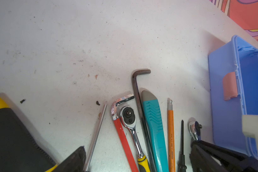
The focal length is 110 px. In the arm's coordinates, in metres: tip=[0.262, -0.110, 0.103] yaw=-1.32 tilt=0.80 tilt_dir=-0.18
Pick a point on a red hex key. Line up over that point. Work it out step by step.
Red hex key: at (123, 138)
Going straight down, the gripper lands at: (113, 138)
Error right in the picture ≈ 0.015 m
Error up in the picture ≈ -0.001 m
Picture right, in the arm's axes = (cos(yaw), sin(yaw)) = (cos(-1.32), sin(-1.32)) = (0.248, -0.969)
Picture up, in the arm's axes = (-sin(yaw), cos(yaw)) = (0.969, 0.248)
Move = error right × picture right + error up × picture up = 0.015 × (0.248, -0.969) + (-0.001) × (0.969, 0.248) = (0.003, -0.015) m
Goal = tip + move = (0.262, -0.110) + (0.003, -0.015) = (0.265, -0.125) m
Distance to move = √(0.003² + (-0.015)²) = 0.015 m
Lined up before moving (within 0.02 m)? 0.015 < 0.02, so yes
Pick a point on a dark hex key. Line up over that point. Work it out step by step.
Dark hex key: at (138, 97)
Going straight down, the gripper lands at: (113, 138)
Error right in the picture ≈ 0.042 m
Error up in the picture ≈ 0.068 m
Picture right, in the arm's axes = (cos(yaw), sin(yaw)) = (cos(-1.32), sin(-1.32)) = (0.248, -0.969)
Picture up, in the arm's axes = (-sin(yaw), cos(yaw)) = (0.969, 0.248)
Move = error right × picture right + error up × picture up = 0.042 × (0.248, -0.969) + 0.068 × (0.969, 0.248) = (0.076, -0.024) m
Goal = tip + move = (0.262, -0.110) + (0.076, -0.024) = (0.338, -0.134) m
Distance to move = √(0.076² + (-0.024)²) = 0.080 m
Lined up before moving (within 0.02 m)? 0.080 ≥ 0.02, so no
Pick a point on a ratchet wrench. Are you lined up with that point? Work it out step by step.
Ratchet wrench: at (194, 127)
Going straight down, the gripper lands at: (113, 138)
Error right in the picture ≈ 0.176 m
Error up in the picture ≈ 0.012 m
Picture right, in the arm's axes = (cos(yaw), sin(yaw)) = (cos(-1.32), sin(-1.32)) = (0.248, -0.969)
Picture up, in the arm's axes = (-sin(yaw), cos(yaw)) = (0.969, 0.248)
Move = error right × picture right + error up × picture up = 0.176 × (0.248, -0.969) + 0.012 × (0.969, 0.248) = (0.055, -0.168) m
Goal = tip + move = (0.262, -0.110) + (0.055, -0.168) = (0.317, -0.278) m
Distance to move = √(0.055² + (-0.168)²) = 0.177 m
Lined up (within 0.02 m)? 0.177 ≥ 0.02, so no
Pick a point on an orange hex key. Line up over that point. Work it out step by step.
Orange hex key: at (170, 138)
Going straight down, the gripper lands at: (113, 138)
Error right in the picture ≈ 0.112 m
Error up in the picture ≈ -0.007 m
Picture right, in the arm's axes = (cos(yaw), sin(yaw)) = (cos(-1.32), sin(-1.32)) = (0.248, -0.969)
Picture up, in the arm's axes = (-sin(yaw), cos(yaw)) = (0.969, 0.248)
Move = error right × picture right + error up × picture up = 0.112 × (0.248, -0.969) + (-0.007) × (0.969, 0.248) = (0.021, -0.110) m
Goal = tip + move = (0.262, -0.110) + (0.021, -0.110) = (0.283, -0.220) m
Distance to move = √(0.021² + (-0.110)²) = 0.112 m
Lined up before moving (within 0.02 m)? 0.112 ≥ 0.02, so no
